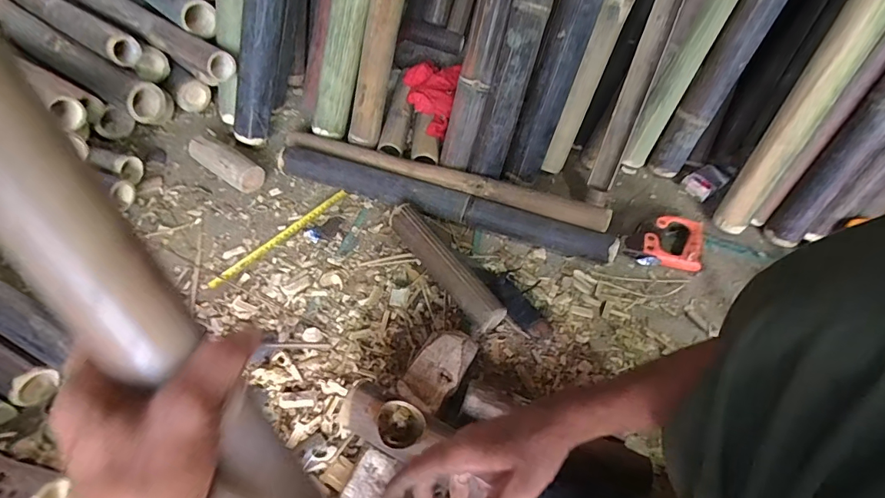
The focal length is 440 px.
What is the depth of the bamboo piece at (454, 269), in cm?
74.7
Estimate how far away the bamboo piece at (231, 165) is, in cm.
85.9
